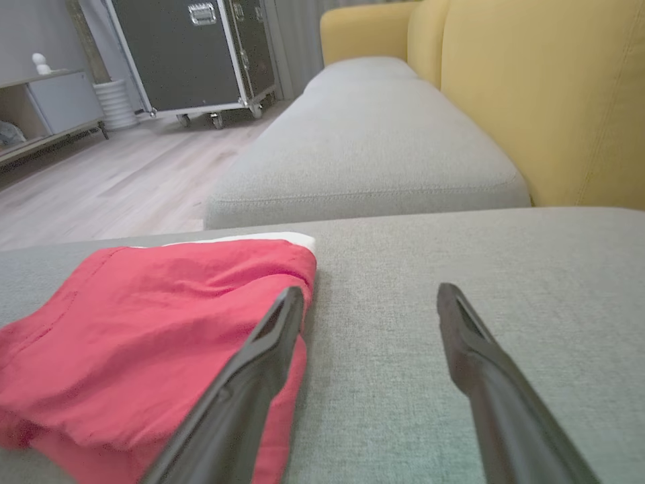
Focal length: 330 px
**What depth would a depth sensor at the camera report for the yellow backrest at (607, 87)? (Unit: cm)**
38.5

**What's the distance to pixel (389, 174) from the camera position? (Unit: cm)**
54.2

**Pixel (171, 141) vs pixel (61, 368), which is nearer the lens?**
pixel (61, 368)

